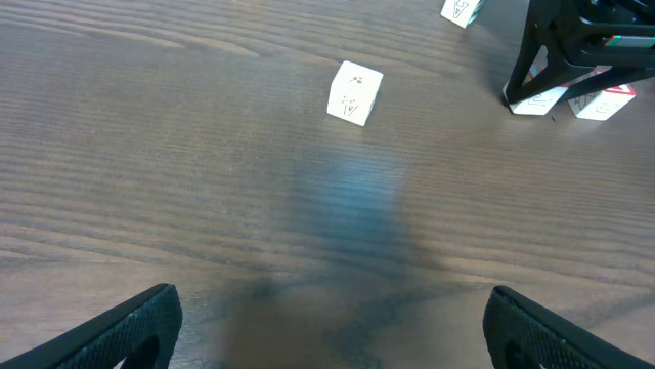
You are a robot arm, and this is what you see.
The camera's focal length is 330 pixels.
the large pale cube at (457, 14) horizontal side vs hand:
right
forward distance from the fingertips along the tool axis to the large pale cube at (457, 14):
305 mm
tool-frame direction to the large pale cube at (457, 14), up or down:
up
